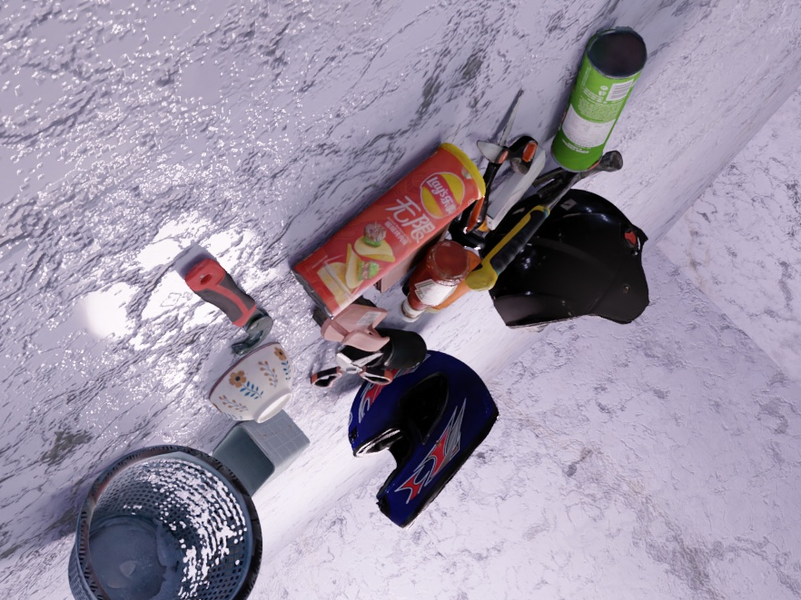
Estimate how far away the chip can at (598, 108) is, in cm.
104.9
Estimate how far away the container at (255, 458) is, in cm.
125.8
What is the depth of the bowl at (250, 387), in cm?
103.9
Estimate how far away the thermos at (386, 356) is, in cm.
135.9
